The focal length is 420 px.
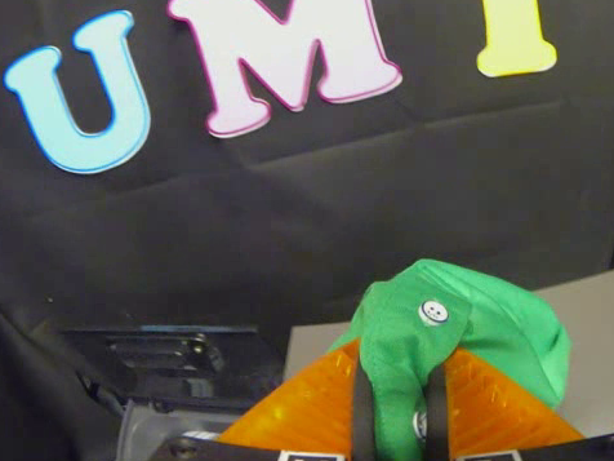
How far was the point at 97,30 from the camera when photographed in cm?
62.2

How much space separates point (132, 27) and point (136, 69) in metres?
0.086

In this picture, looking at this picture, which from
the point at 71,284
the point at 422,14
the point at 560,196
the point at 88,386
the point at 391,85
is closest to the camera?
the point at 422,14

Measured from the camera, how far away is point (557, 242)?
85.6 centimetres

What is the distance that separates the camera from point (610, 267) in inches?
35.71

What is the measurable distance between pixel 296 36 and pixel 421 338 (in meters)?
0.647

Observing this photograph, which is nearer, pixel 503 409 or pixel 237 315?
pixel 503 409

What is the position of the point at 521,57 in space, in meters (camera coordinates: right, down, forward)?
(0.369, -0.348, 0.615)

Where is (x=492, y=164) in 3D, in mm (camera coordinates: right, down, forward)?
(354, -142, 748)

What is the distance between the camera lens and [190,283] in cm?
94.2

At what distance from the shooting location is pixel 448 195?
79.5 centimetres

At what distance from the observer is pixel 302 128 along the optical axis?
72.7cm

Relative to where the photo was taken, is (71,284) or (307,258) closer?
(307,258)

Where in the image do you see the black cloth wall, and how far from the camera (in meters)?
(343, 198), 0.805 meters

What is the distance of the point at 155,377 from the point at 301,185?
0.470 m

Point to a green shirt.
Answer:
(458,338)

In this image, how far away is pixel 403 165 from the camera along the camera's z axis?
2.501 ft

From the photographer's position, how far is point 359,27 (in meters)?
0.618

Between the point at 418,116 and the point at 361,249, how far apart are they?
0.335m
